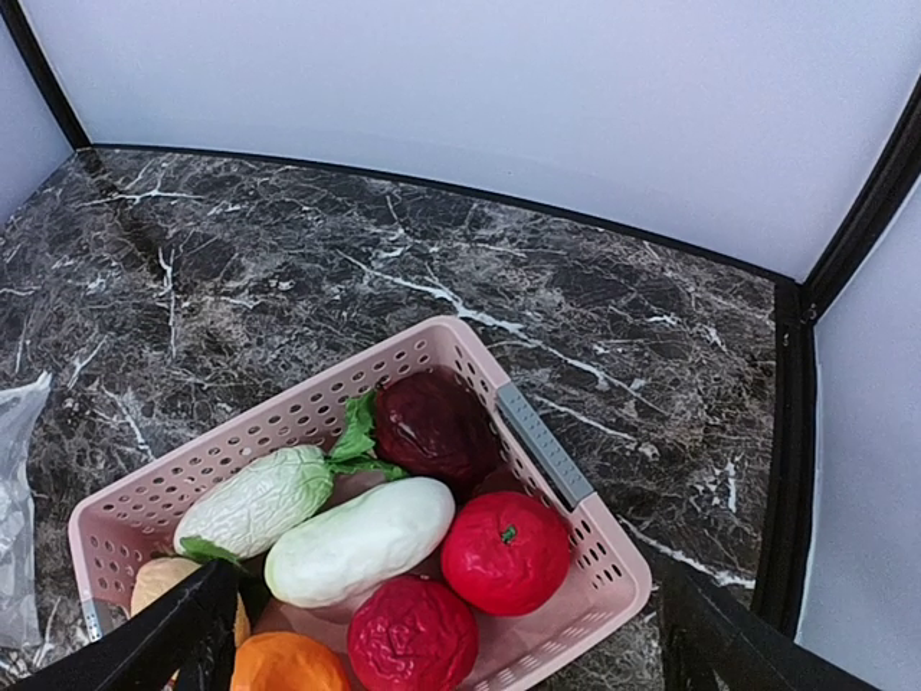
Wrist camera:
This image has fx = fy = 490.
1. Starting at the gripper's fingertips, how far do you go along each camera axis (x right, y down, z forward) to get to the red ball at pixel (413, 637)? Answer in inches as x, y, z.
[-0.7, 3.8, 5.1]
